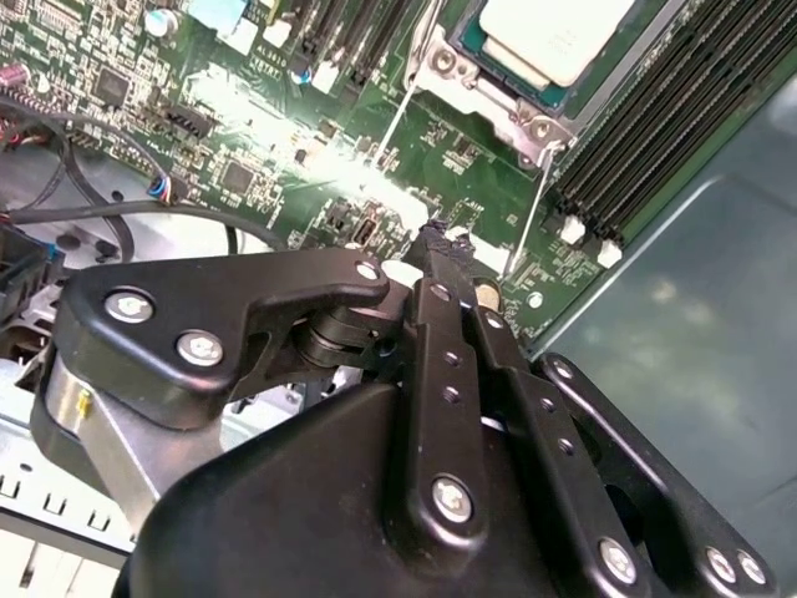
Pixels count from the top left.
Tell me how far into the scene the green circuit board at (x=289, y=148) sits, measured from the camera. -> 20.7 centimeters.
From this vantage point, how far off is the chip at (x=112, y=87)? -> 19.7 centimeters.
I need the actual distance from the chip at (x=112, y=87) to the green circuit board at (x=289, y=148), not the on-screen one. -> 7.4 centimeters.
